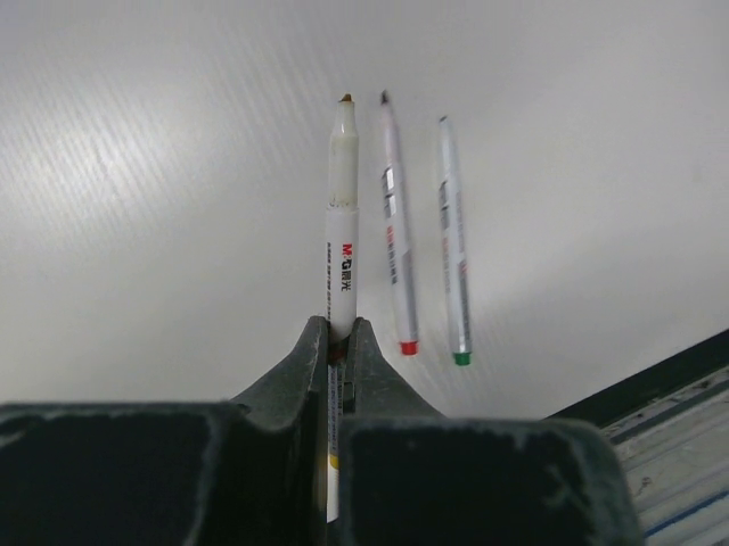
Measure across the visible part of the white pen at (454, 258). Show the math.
Actual size ≈ 13.0 cm
Endpoints: (445, 117), (462, 364)
Apparent size = √((462 − 445)² + (364 − 117)²) = 248 px
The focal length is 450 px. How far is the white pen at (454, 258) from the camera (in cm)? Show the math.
Depth = focal length × actual size / apparent size = 450 × 13.0 / 248 = 23.6 cm
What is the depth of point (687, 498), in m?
0.273
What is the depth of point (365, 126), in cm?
22.6
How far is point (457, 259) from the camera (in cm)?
23.3
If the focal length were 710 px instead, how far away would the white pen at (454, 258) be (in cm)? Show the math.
Depth = focal length × actual size / apparent size = 710 × 13.0 / 248 = 37.2 cm
